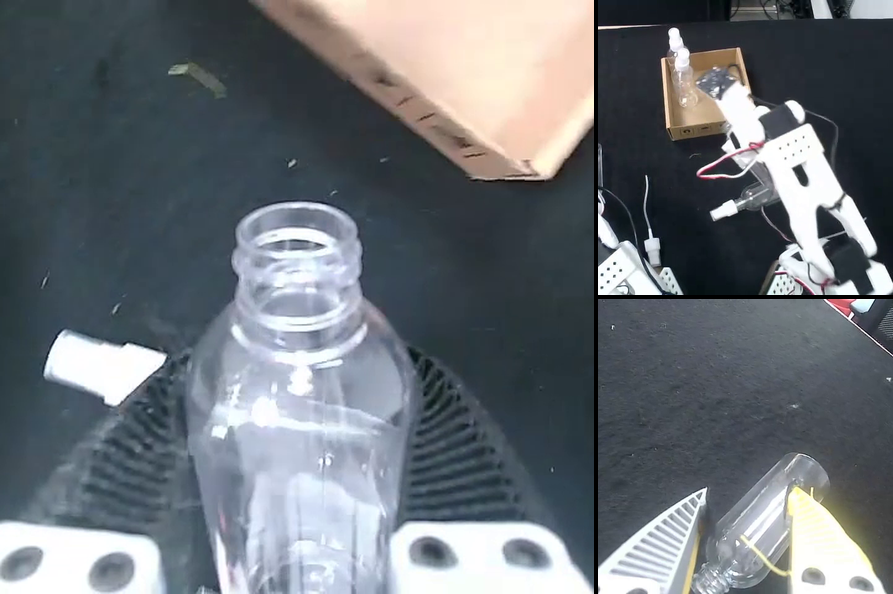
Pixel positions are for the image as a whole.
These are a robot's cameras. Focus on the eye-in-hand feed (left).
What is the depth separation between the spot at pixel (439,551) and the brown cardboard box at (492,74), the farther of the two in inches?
by 5.8 inches
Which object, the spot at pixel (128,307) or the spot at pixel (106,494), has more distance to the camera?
The spot at pixel (128,307) lies farther out.
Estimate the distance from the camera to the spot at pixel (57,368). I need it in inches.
Its depth is about 9.3 inches.
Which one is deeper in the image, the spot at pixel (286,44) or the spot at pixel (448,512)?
The spot at pixel (286,44), it's more distant.
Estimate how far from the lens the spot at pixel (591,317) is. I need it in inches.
About 9.6 inches from the camera.
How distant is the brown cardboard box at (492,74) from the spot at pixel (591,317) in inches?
Roughly 4.4 inches.
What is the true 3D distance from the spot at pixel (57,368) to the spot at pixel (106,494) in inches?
They're about 6.4 inches apart.
